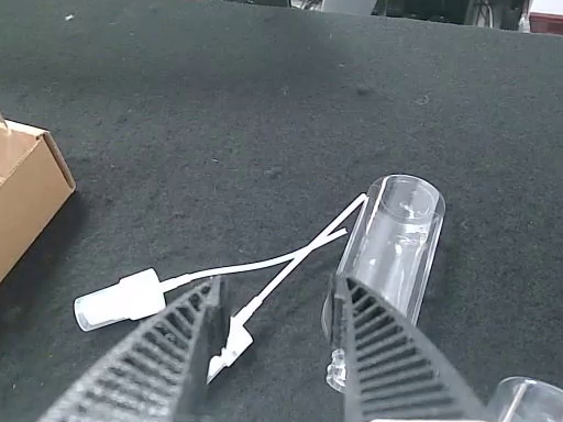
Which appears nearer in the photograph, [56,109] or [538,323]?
[538,323]

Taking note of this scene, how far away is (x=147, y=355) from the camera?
0.327 ft

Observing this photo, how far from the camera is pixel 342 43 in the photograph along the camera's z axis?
1.339 ft

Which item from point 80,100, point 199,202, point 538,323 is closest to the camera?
point 538,323

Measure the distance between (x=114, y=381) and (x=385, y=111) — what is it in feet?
0.995

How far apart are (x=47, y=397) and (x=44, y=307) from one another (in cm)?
5.3

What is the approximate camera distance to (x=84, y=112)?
38.4cm

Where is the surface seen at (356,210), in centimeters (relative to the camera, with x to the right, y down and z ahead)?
(4.6, 0.0, 30.7)

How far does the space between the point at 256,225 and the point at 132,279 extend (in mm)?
80

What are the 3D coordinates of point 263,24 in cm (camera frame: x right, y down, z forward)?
(-1.6, -16.2, 43.3)

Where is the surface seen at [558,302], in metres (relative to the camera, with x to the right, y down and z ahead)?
(0.144, 0.048, 0.264)

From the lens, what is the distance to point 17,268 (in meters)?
0.302

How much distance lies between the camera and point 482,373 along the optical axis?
24.5 cm

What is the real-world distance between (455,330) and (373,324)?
0.169 metres

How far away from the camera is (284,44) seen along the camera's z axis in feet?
1.361

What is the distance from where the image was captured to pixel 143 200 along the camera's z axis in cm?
32.6

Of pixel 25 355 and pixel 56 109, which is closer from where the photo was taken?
pixel 25 355

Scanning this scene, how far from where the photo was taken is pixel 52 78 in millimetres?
413

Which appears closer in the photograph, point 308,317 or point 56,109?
point 308,317

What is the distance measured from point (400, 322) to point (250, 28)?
1.234ft

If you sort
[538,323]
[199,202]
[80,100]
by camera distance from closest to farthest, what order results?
[538,323] < [199,202] < [80,100]

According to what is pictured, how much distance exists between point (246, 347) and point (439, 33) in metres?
0.298

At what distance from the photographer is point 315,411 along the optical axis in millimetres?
241
